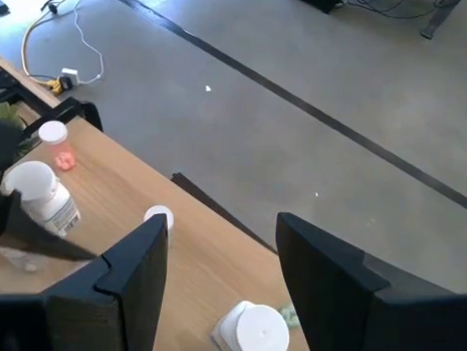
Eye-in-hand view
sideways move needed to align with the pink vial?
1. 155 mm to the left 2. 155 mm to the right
1
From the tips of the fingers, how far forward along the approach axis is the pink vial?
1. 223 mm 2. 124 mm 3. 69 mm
1
